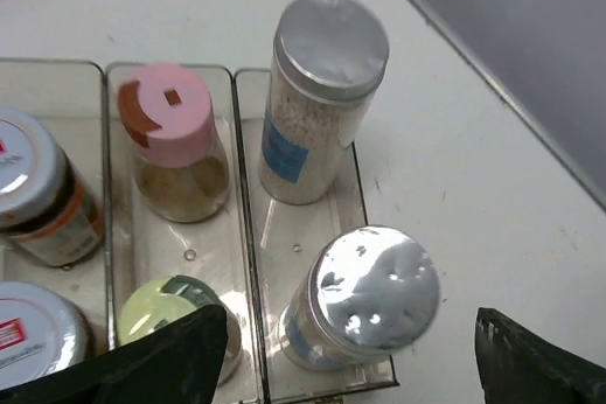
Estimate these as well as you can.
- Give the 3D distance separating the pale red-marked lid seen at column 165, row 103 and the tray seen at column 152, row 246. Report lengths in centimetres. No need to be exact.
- Straight line: 12 centimetres.
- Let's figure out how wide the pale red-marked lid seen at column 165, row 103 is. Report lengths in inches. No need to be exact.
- I'd say 2 inches.
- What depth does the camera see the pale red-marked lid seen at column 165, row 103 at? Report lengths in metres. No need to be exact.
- I'd say 0.24 metres.
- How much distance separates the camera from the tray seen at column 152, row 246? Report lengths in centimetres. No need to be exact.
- The camera is 32 centimetres from the tray seen at column 152, row 246.
